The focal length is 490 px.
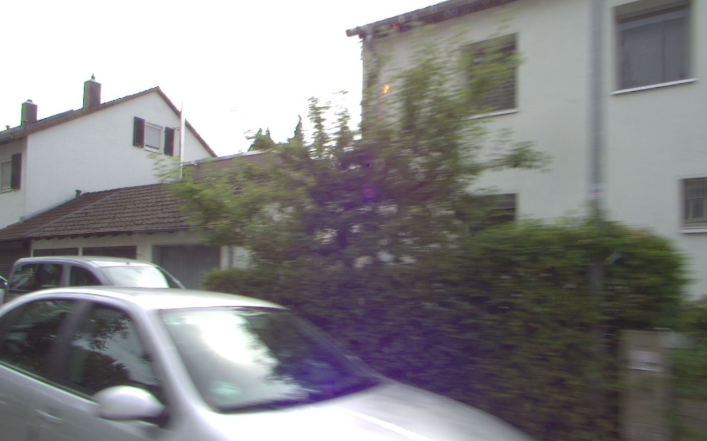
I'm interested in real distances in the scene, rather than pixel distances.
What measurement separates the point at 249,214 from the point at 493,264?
3.51 m

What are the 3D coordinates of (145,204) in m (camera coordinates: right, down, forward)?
(-6.06, -0.45, 14.24)

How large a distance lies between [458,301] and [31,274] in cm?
766

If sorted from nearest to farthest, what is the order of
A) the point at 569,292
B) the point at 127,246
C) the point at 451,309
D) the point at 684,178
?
the point at 569,292
the point at 451,309
the point at 684,178
the point at 127,246

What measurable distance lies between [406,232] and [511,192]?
2.98 meters

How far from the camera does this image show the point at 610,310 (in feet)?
13.4

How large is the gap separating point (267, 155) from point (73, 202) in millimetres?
14817

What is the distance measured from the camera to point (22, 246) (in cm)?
1454

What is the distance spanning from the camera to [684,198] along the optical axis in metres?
7.21

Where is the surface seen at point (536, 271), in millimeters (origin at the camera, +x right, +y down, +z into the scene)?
(1605, 436, 4304)

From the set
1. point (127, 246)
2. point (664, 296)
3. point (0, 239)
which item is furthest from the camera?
point (0, 239)

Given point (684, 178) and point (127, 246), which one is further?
point (127, 246)

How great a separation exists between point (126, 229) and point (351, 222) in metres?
8.03

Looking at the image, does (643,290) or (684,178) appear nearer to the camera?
(643,290)

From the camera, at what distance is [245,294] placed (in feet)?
20.0

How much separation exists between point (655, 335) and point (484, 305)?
1420 millimetres

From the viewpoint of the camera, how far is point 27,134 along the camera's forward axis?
16882 mm

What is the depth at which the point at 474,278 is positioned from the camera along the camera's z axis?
15.7ft

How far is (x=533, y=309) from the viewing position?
4.27m

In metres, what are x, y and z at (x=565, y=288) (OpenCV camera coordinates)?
(1.84, 0.57, 4.26)

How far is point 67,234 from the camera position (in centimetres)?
1293

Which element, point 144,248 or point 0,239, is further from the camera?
point 0,239

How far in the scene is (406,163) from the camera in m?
6.02
